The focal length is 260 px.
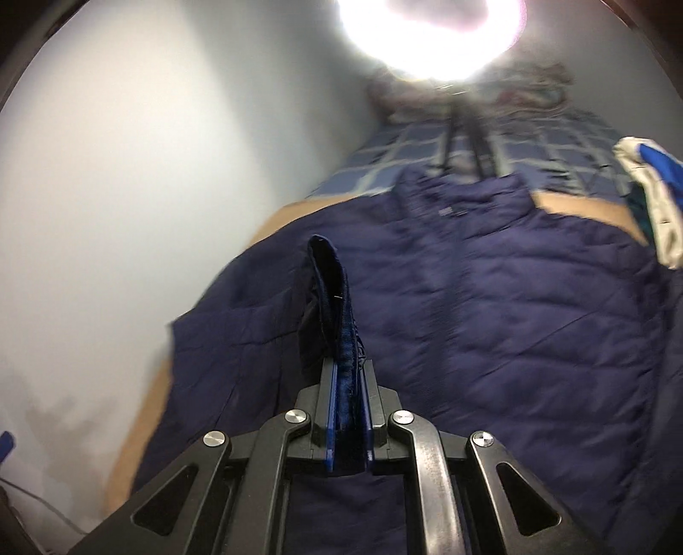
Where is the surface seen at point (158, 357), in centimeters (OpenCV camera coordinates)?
(-31.6, 10.5, 35.3)

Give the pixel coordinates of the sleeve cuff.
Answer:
[331, 295]

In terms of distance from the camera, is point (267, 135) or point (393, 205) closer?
point (393, 205)

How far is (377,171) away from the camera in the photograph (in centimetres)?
54.8

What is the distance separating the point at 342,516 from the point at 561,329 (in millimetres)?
237

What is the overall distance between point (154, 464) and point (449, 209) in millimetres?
507

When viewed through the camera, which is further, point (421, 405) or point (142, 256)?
point (142, 256)

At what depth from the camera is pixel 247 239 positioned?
48.8 cm

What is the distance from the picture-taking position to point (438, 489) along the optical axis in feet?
0.156

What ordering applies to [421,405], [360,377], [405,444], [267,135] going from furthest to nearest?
1. [267,135]
2. [421,405]
3. [360,377]
4. [405,444]

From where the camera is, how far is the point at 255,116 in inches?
17.12

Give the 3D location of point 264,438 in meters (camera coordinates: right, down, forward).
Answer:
(-0.023, 0.041, 0.065)

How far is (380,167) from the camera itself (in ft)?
1.836

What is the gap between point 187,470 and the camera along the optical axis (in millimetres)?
49

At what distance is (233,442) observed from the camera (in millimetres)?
69

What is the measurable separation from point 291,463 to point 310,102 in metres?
0.746

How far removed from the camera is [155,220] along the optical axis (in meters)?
0.323

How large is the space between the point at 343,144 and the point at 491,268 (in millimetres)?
641
